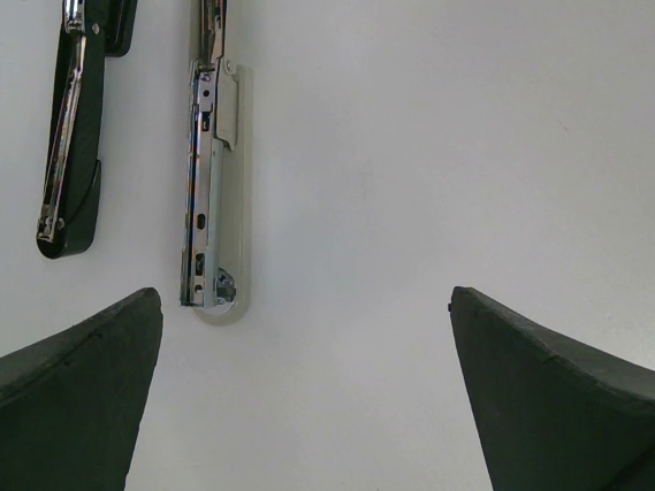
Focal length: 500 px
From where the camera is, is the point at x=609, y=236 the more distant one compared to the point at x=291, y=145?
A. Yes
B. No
B. No
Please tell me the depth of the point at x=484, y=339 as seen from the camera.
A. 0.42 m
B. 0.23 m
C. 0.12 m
C. 0.12 m
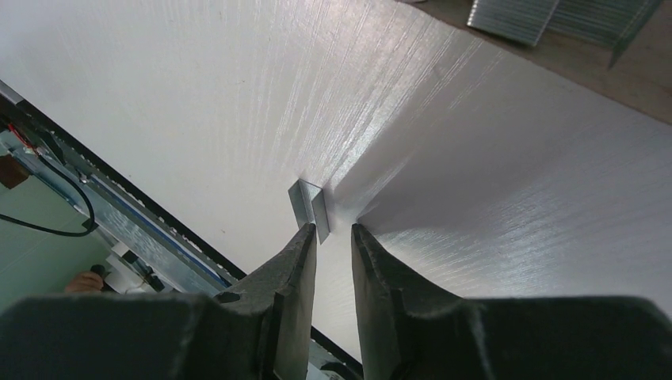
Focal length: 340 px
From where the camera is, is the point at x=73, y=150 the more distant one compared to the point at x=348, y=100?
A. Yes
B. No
A. Yes
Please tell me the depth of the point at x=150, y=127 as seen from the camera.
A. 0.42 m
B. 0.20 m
B. 0.20 m
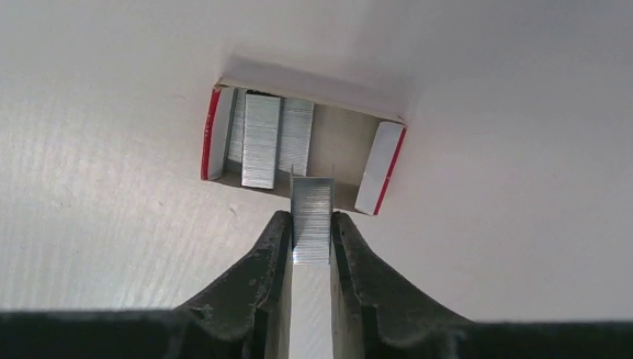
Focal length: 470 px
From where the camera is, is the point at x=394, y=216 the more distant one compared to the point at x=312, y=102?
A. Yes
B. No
A. Yes
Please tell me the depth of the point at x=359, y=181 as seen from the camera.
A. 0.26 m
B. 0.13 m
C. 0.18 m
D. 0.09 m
C. 0.18 m
